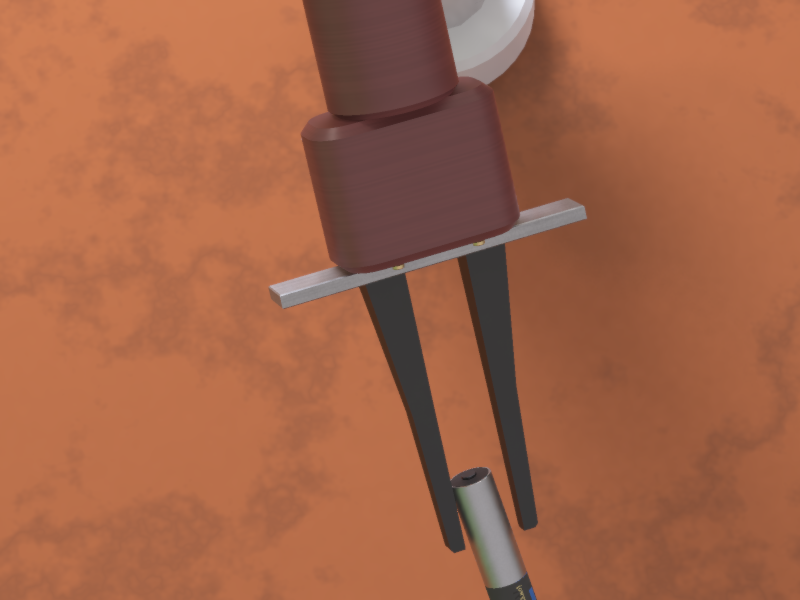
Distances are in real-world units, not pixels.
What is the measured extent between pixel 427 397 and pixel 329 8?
16.5 centimetres

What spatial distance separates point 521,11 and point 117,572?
0.362m

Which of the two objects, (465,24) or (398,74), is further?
(465,24)

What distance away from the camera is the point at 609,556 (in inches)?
60.48

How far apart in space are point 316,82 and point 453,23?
0.084 metres

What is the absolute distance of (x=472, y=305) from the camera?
1.241 meters

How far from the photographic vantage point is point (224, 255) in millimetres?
1605

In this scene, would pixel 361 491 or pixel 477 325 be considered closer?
pixel 477 325

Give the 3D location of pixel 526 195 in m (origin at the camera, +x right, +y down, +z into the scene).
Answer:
(0.066, -0.055, 1.617)

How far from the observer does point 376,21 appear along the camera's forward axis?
3.865 ft

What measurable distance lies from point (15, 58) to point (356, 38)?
0.510 m

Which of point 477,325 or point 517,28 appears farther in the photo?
point 517,28

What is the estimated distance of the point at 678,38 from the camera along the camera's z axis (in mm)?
1653

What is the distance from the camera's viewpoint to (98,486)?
1555 millimetres

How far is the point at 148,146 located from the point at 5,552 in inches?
9.22

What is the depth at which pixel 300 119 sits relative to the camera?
1.636m

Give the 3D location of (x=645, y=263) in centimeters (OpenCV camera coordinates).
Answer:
(12.7, -1.9, 160.0)

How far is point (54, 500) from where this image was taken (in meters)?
1.552

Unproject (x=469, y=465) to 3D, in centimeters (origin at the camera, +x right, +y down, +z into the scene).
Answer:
(3.5, 8.3, 155.7)

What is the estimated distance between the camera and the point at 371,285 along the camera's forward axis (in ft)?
4.000

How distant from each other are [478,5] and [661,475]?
0.266m
